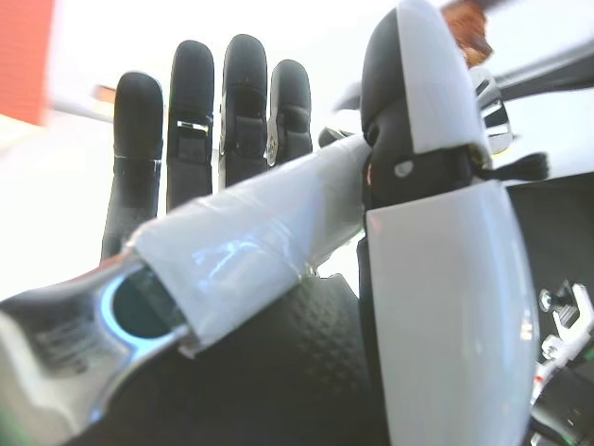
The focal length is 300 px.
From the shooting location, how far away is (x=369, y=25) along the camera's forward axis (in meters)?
0.202

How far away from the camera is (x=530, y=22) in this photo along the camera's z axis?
20.0 cm

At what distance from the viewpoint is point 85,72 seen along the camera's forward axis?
24.9 cm

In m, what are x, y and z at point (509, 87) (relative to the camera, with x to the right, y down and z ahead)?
(0.189, -0.120, 0.258)

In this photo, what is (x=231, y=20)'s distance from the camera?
196mm

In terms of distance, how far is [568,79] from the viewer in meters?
0.222

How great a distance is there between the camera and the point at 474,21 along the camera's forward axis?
19.6 centimetres

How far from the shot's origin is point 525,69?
248 mm

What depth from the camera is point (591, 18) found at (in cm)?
19.5

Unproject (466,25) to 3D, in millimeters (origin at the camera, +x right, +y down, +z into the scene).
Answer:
(114, -133, 197)

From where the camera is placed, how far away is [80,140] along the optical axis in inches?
12.80
